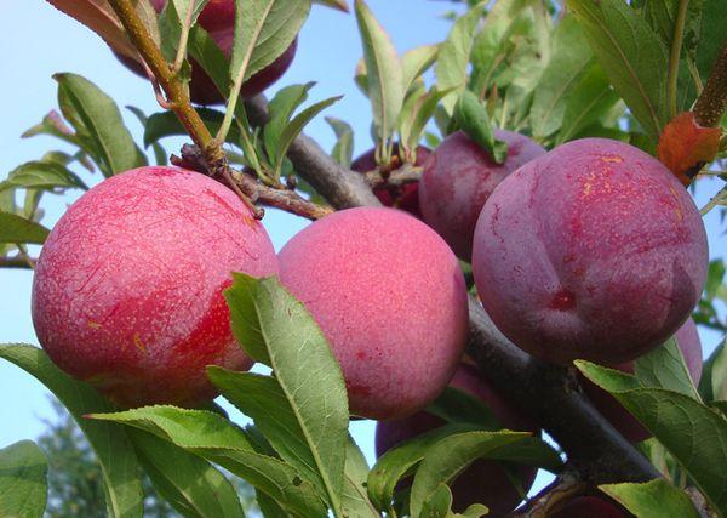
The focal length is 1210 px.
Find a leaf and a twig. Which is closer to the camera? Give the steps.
Leaf: pixel (560, 78), depth ~ 42.7 cm
Twig: pixel (497, 352), depth ~ 34.2 cm
Comparison: 34.2 < 42.7
Answer: twig
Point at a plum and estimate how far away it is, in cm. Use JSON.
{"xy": [148, 284], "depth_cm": 28.0}
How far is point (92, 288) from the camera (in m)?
0.28
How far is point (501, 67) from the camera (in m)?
0.45
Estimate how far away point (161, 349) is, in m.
0.28
